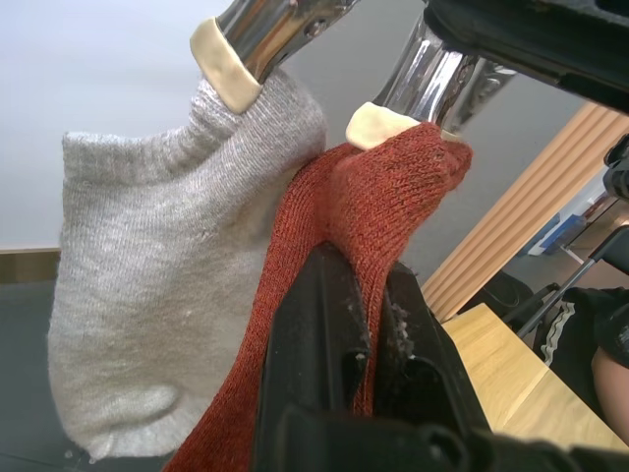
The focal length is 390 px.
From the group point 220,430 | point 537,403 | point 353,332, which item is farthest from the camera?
point 537,403

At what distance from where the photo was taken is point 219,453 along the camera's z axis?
8.9cm

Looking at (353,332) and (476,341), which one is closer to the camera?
(353,332)

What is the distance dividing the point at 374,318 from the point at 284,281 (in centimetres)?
3.4

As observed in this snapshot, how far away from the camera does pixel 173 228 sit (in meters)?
0.105

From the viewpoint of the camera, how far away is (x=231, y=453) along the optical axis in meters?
0.089

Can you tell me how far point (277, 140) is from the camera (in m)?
0.098

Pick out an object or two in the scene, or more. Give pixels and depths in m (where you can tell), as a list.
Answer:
- hanging grey sock [147, 294]: 0.113 m
- rust-red sock [373, 196]: 0.074 m
- metal clip [384, 122]

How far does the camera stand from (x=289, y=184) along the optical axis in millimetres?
103

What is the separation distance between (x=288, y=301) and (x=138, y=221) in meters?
0.060

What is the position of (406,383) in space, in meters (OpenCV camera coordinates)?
(0.015, 0.024, 0.062)

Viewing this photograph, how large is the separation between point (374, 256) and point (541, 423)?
35.9 centimetres

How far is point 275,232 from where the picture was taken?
10.3 cm

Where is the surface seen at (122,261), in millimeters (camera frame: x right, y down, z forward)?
(-54, 7, 108)

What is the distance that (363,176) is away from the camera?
0.076m

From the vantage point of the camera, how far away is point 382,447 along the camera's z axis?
0.049 meters

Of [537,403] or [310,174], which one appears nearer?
[310,174]

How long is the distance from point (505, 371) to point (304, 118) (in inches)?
14.69
